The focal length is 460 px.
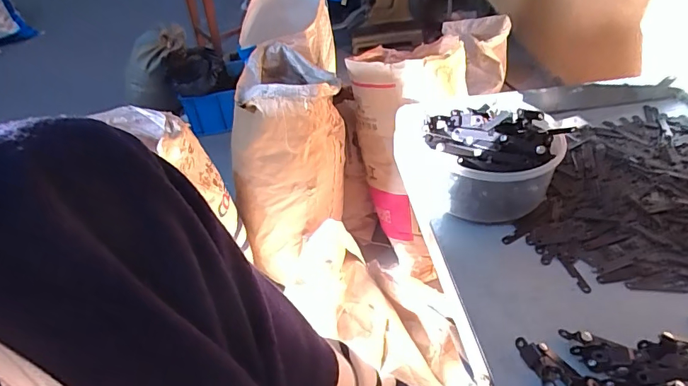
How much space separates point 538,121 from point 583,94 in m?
0.163

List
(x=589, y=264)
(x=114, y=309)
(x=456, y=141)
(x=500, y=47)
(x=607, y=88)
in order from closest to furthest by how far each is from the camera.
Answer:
(x=114, y=309), (x=589, y=264), (x=456, y=141), (x=607, y=88), (x=500, y=47)

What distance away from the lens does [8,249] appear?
0.156 meters

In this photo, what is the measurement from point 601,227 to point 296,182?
868 millimetres

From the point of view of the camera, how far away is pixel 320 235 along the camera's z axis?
47.92 inches

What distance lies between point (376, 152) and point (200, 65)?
3.778 ft

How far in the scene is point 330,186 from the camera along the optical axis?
4.290 feet

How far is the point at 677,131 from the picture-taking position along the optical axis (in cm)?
57.6

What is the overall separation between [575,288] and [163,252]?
36.0cm

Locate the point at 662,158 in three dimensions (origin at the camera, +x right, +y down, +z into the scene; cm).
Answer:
(37.4, -4.1, 53.5)

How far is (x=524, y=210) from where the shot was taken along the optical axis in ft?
1.547

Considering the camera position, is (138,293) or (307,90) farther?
(307,90)

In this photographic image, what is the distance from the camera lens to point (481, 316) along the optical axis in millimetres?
389

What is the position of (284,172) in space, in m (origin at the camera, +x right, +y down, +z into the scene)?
(-0.156, -0.055, 1.193)

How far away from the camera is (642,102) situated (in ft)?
2.072

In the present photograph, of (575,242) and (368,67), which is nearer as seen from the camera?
(575,242)

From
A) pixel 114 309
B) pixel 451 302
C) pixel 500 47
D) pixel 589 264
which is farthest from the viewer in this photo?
pixel 500 47

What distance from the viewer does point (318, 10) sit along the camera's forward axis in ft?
5.194

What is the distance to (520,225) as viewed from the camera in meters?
0.469

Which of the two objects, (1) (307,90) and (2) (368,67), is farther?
(2) (368,67)

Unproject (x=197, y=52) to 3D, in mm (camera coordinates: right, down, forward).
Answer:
(-695, -665, 2157)

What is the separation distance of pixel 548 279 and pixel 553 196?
0.120 meters

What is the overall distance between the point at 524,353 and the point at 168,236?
0.957 feet
